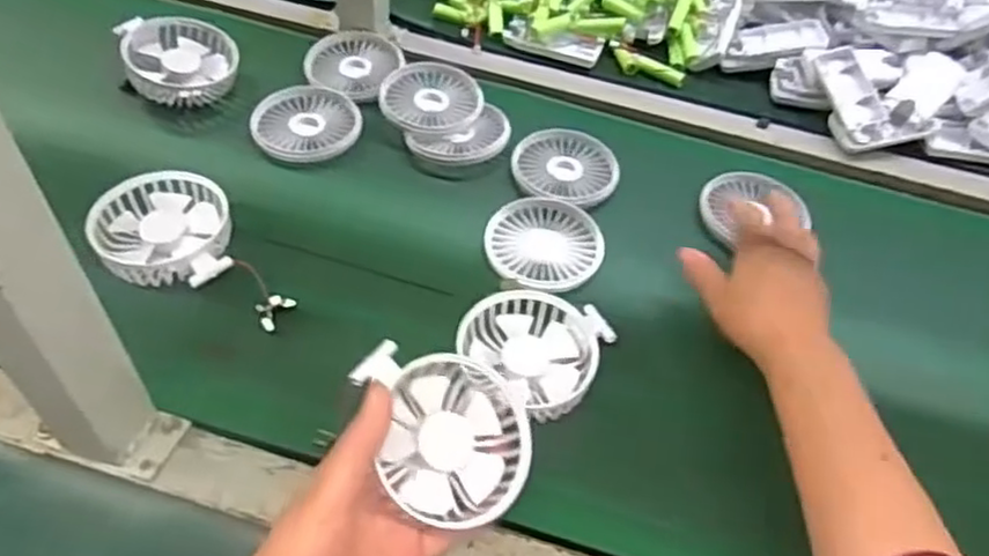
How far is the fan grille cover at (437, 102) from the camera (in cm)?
69.2
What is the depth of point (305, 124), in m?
0.655
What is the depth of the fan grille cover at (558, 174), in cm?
65.7
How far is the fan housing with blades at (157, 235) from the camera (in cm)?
55.6
